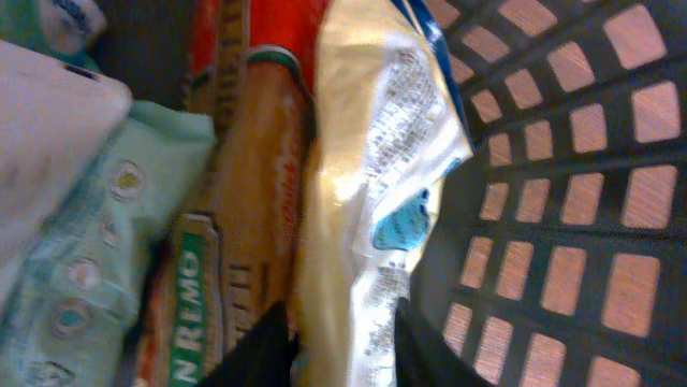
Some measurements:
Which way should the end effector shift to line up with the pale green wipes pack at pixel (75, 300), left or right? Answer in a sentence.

I'm going with left.

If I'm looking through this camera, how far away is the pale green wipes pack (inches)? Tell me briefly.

4.6 inches.

